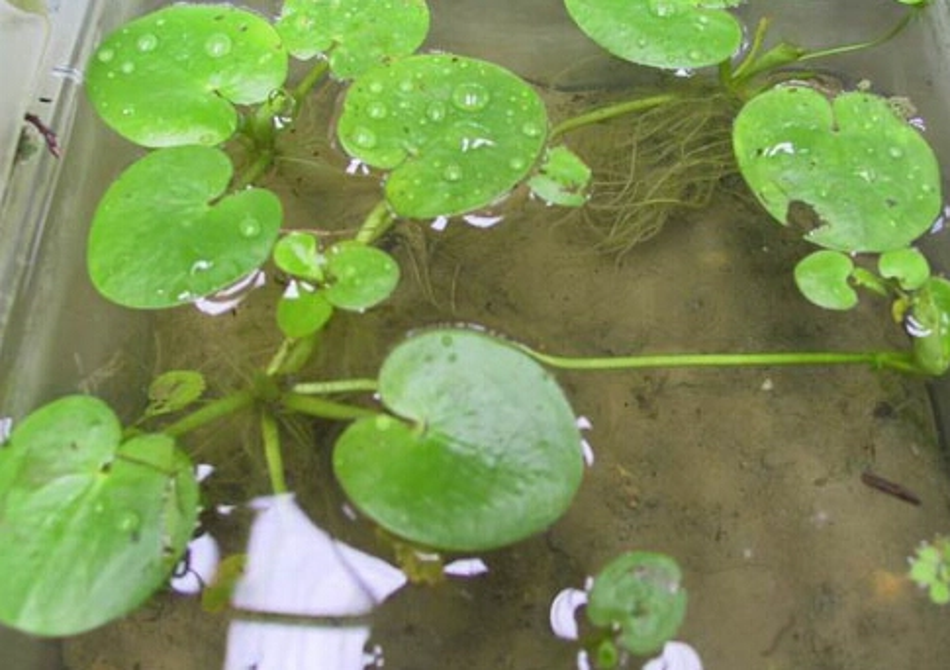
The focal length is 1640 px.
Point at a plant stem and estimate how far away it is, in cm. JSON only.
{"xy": [727, 361], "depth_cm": 27.9}
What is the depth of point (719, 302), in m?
0.296
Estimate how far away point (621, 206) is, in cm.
30.3
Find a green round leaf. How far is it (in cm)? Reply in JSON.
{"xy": [463, 445], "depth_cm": 25.1}
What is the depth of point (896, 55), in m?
0.322
